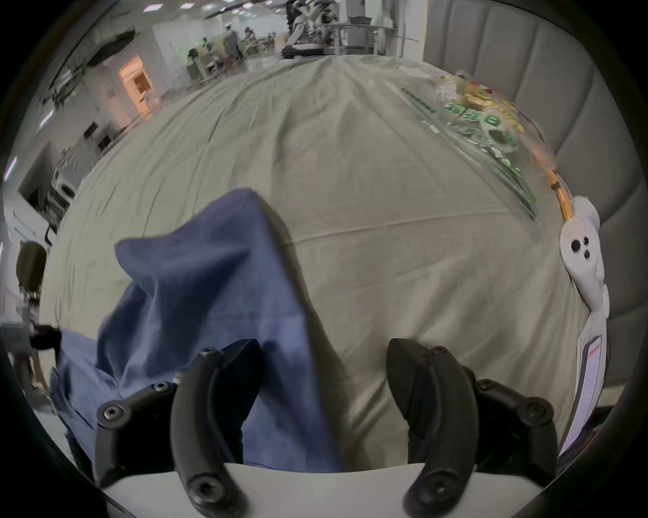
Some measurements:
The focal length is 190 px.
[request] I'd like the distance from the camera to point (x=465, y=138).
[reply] 13.1 cm
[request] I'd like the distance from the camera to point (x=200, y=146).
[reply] 14.9 cm
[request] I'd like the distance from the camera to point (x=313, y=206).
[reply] 11.2 cm
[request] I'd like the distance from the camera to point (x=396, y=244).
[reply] 10.0 cm
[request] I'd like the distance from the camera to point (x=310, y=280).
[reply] 10.2 cm
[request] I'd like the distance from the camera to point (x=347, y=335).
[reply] 9.3 cm
